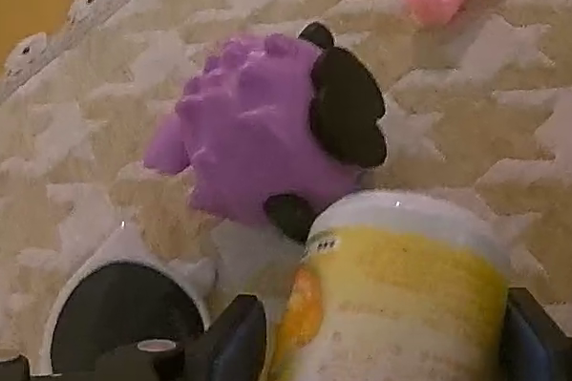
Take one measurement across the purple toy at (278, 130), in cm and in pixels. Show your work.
Physical size ≈ 5.4 cm
Edge pixels: (209, 215), (346, 48)
Apparent size = √((346 − 209)² + (215 − 48)²) = 216 px
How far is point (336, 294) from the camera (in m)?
0.124
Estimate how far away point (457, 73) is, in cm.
21.1
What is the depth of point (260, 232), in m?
0.194
